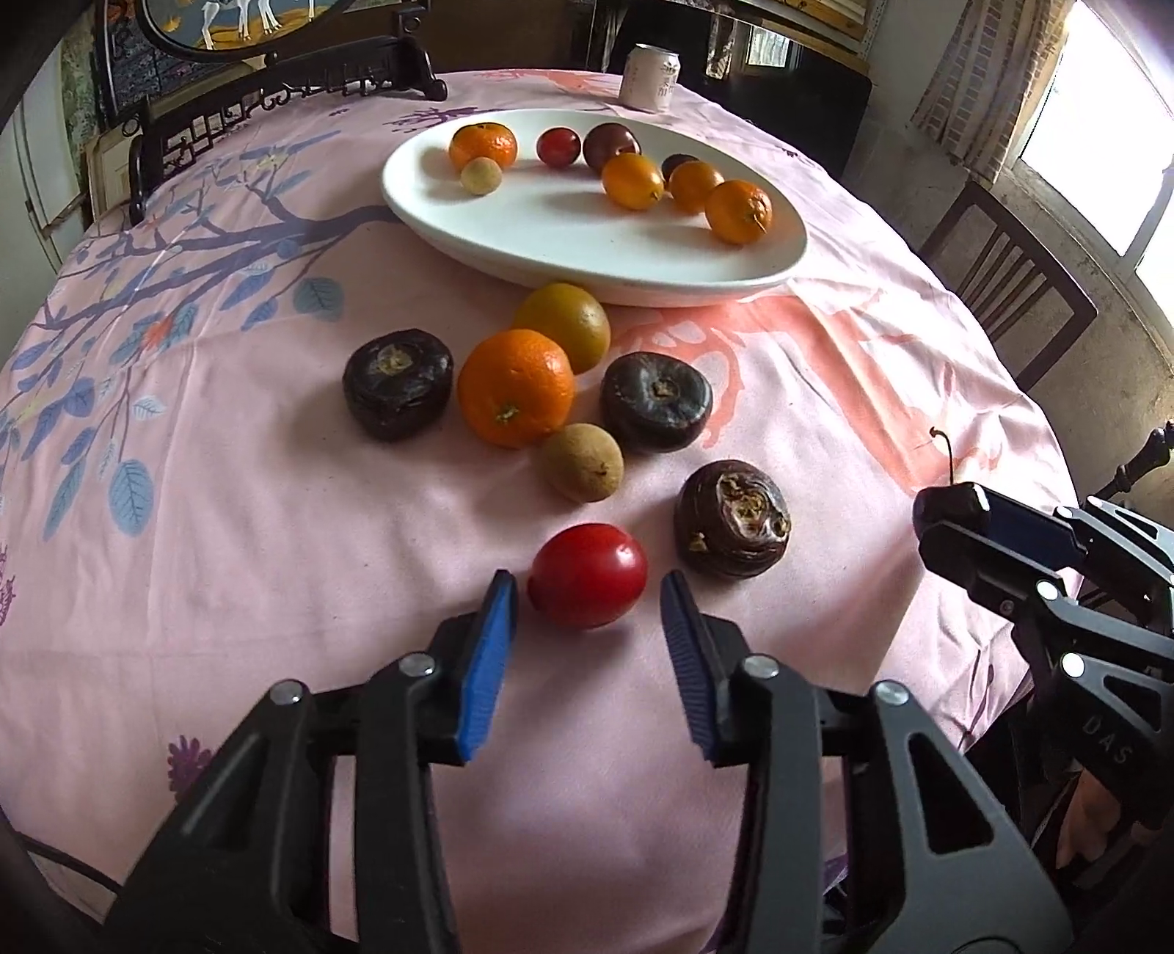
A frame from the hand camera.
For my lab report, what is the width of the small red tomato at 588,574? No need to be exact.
3 centimetres
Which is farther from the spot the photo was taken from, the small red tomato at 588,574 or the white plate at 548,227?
the white plate
